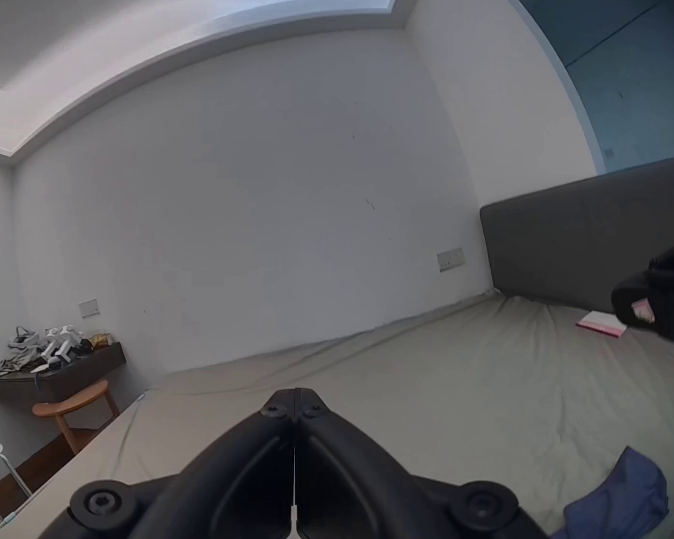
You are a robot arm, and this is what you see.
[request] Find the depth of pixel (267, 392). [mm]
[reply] 940
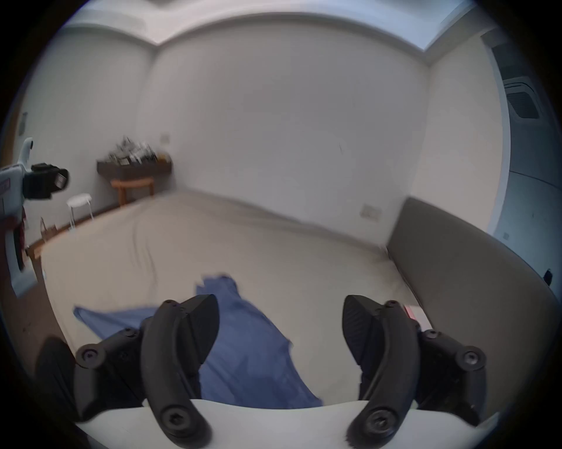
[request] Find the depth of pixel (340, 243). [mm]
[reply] 1198
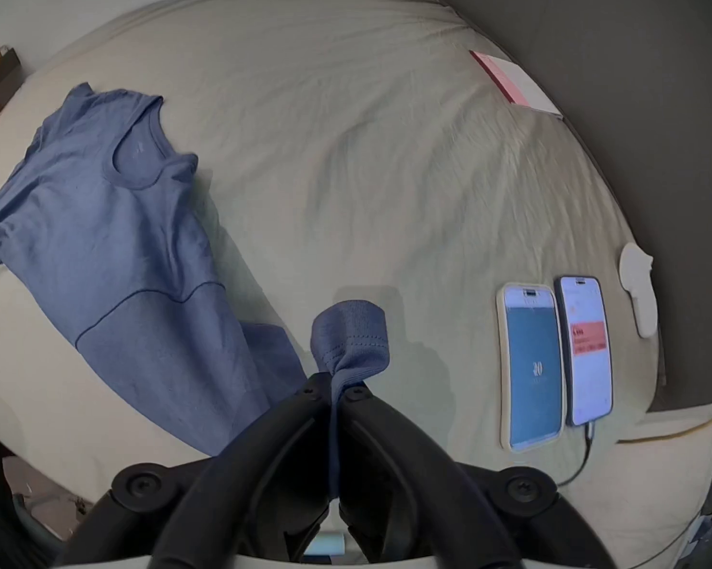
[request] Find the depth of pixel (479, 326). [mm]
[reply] 236
